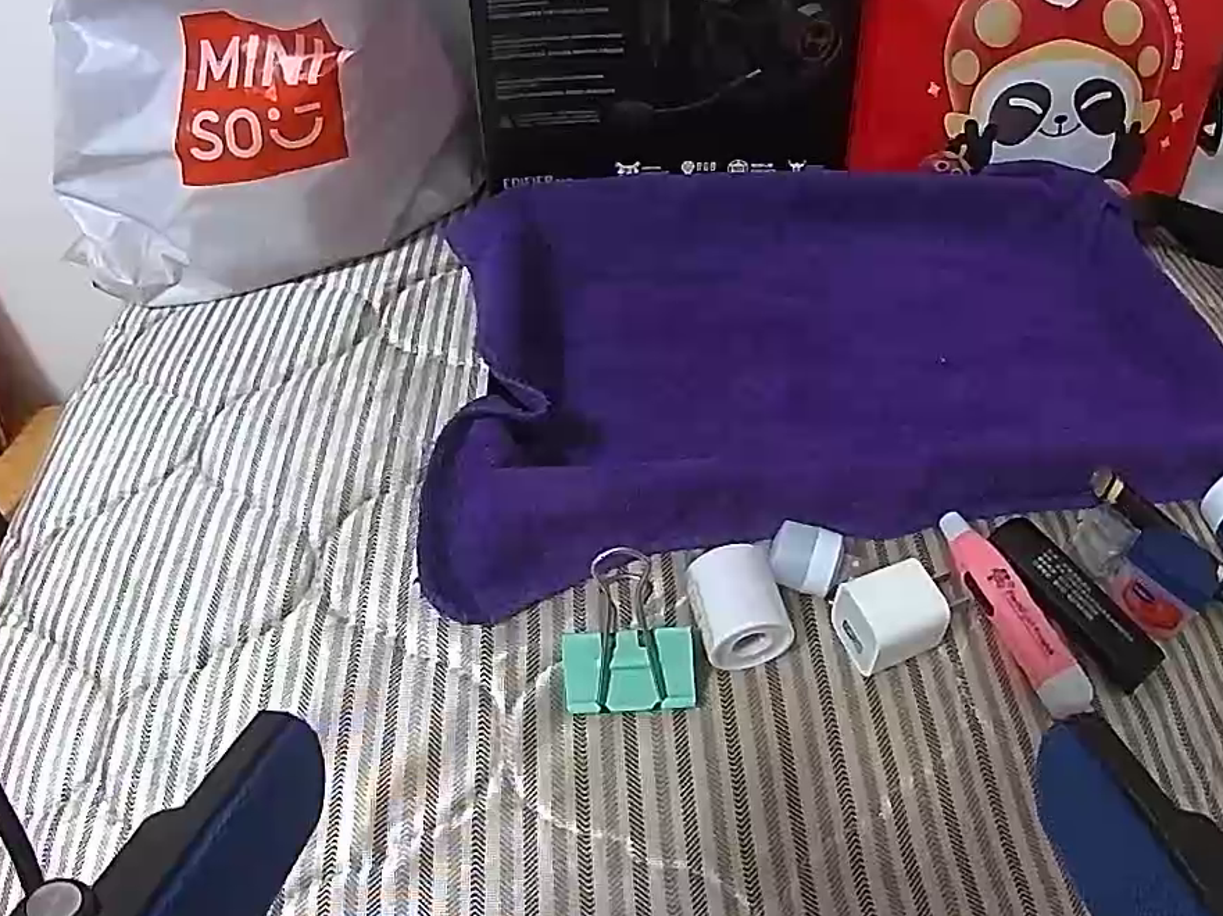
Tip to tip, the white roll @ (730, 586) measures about 41mm.
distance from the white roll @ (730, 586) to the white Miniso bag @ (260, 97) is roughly 297mm
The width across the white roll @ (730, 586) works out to 28mm.
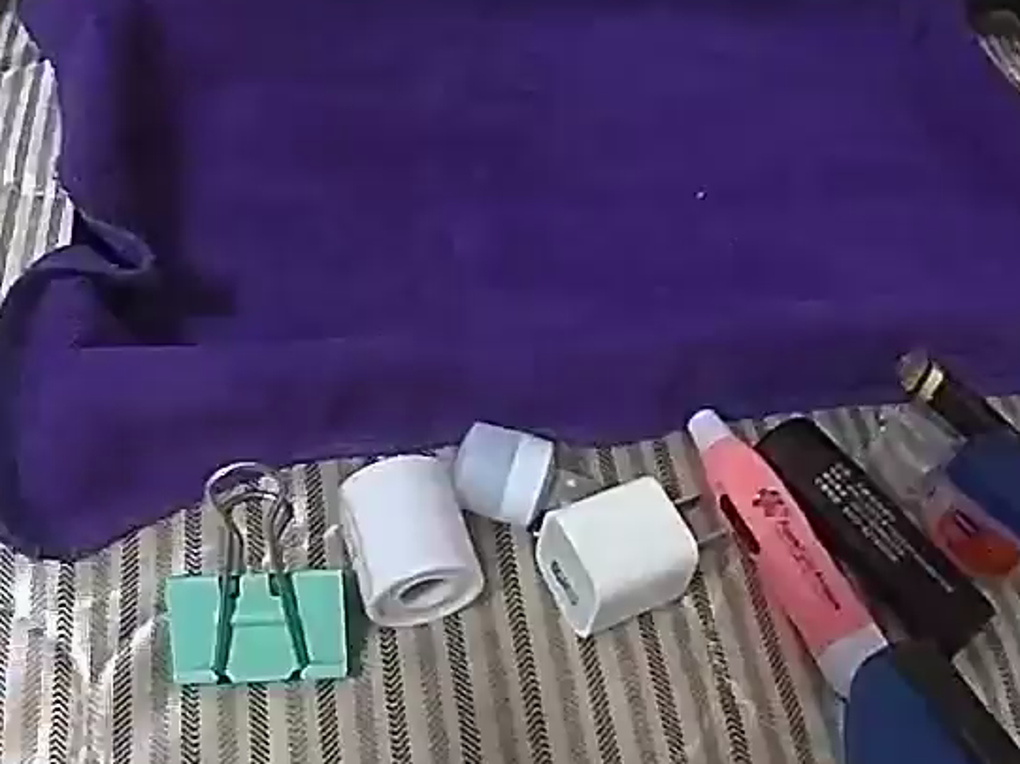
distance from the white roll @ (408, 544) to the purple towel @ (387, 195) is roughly 141mm
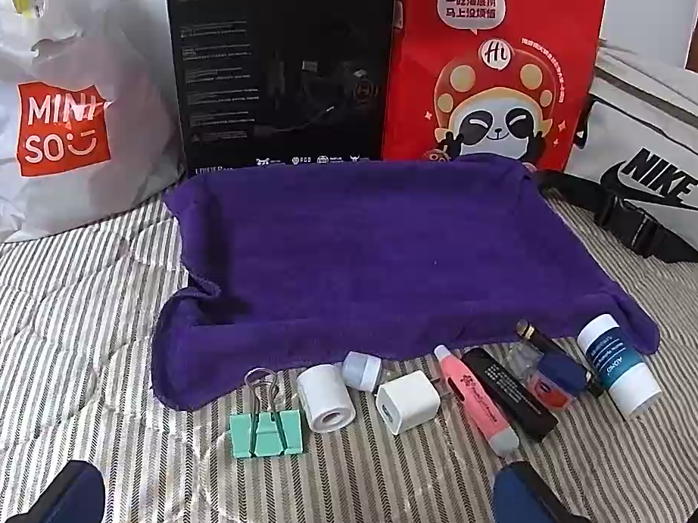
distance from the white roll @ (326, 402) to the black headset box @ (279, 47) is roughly 325mm
